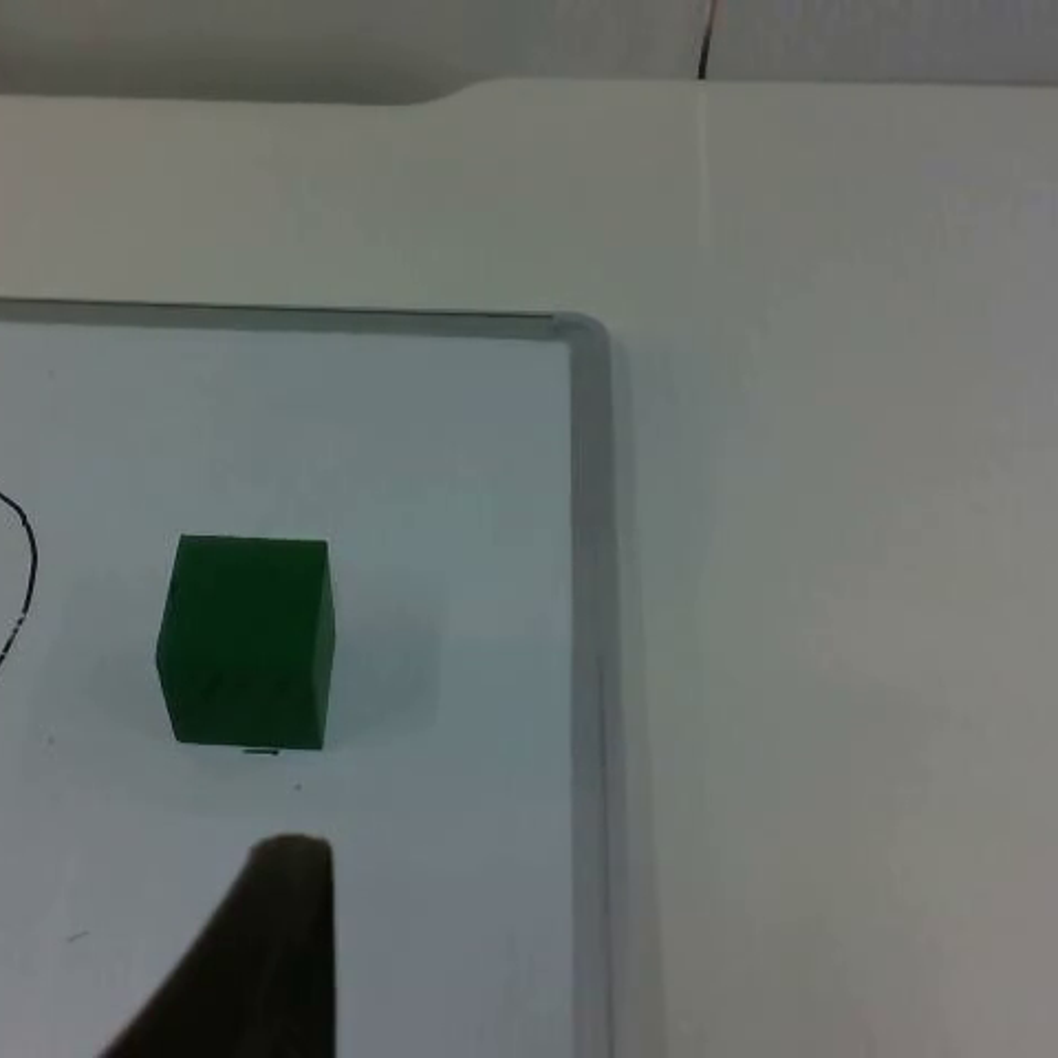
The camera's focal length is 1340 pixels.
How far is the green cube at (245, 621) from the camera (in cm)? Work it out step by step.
True size ≈ 6.8 cm
Endpoints: (240, 748), (249, 538)
Size in the image = √((249 - 240)² + (748 - 538)²) = 210 px
Distance = focal length · true size / size in the image = 1340 · 6.8 / 210 = 43.4 cm
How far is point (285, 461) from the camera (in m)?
0.521
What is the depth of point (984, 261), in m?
0.593
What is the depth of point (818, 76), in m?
0.709
